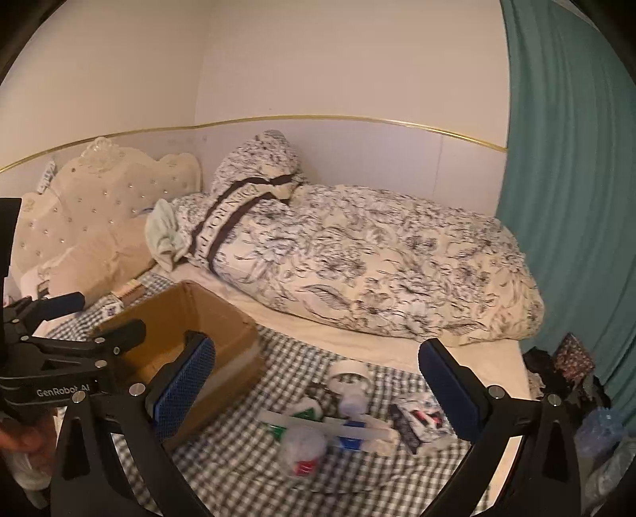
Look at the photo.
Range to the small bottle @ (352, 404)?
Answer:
~370mm
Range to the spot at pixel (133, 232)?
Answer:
~752mm
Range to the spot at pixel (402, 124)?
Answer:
~982mm
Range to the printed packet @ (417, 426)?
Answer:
~319mm
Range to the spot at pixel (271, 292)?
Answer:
~615mm
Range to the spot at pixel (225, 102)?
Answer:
~1345mm
